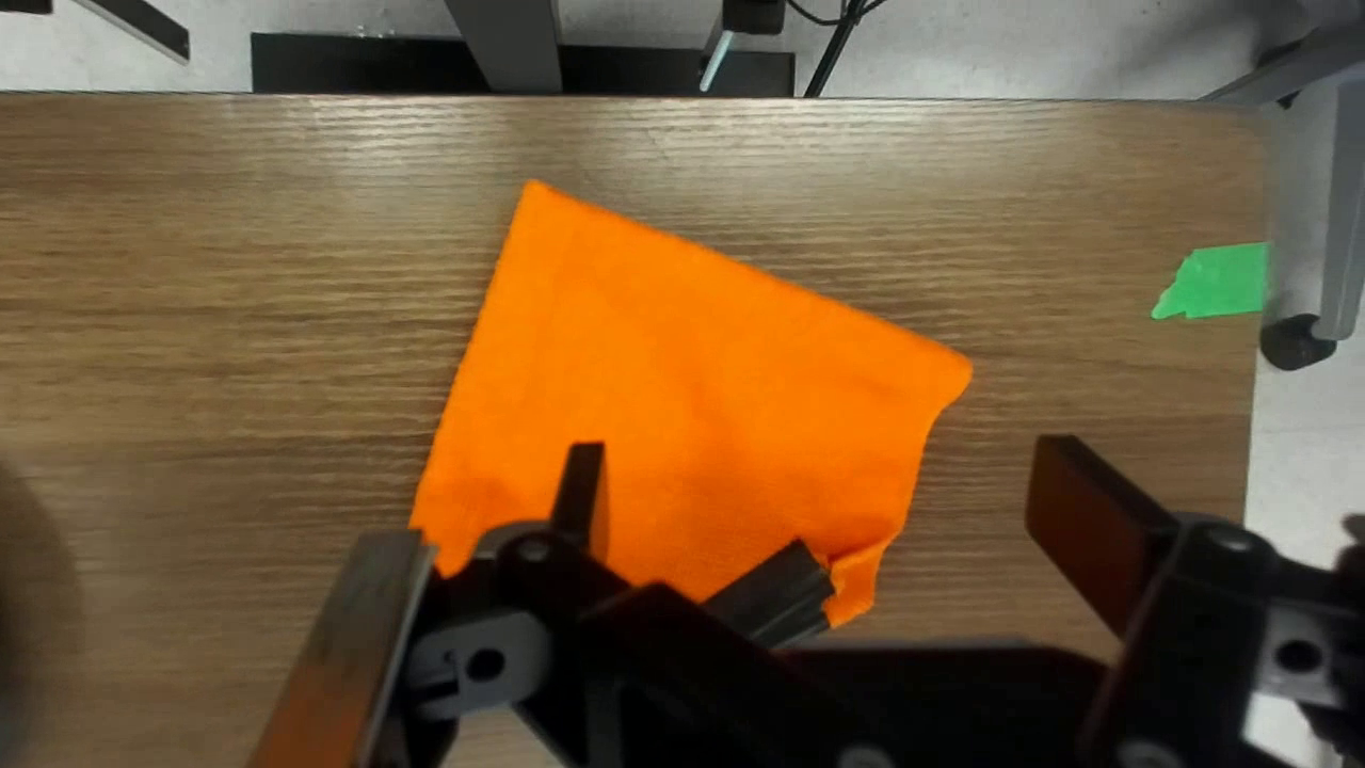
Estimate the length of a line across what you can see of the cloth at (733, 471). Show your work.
True span ≈ 16.7 cm
Edges: (459, 365), (895, 534)
Apparent span = sqrt((895 - 459)^2 + (534 - 365)^2) = 468 px
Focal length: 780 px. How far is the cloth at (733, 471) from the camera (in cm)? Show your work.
Distance from the camera = focal length * true span / apparent span = 780 * 16.7 / 468 = 27.8 cm
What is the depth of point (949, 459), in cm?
29.0
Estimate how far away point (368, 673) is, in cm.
8.9
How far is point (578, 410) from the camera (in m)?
0.270
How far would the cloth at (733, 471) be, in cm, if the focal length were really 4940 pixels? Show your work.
Distance from the camera = focal length * true span / apparent span = 4940 * 16.7 / 468 = 176.3 cm
